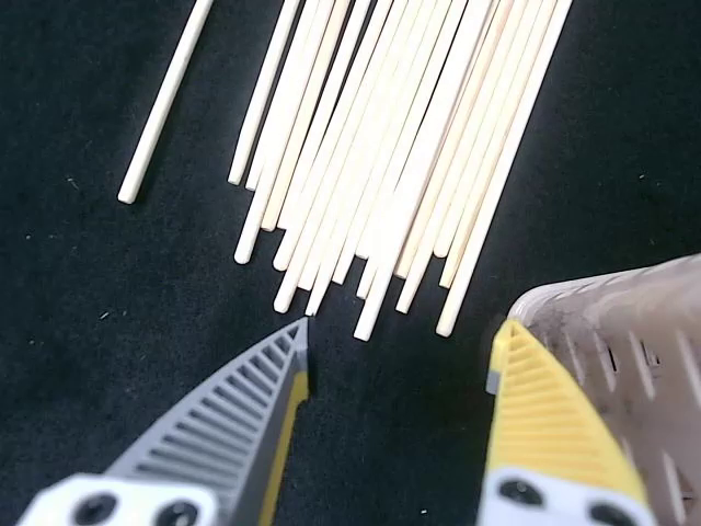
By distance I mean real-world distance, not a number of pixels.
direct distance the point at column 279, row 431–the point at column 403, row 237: 10.2cm
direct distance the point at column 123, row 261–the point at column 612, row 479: 16.7cm
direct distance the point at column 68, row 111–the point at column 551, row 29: 19.6cm
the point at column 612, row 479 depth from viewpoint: 7.9cm
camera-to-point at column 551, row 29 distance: 20.3cm
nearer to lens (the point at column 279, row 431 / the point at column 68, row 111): the point at column 279, row 431
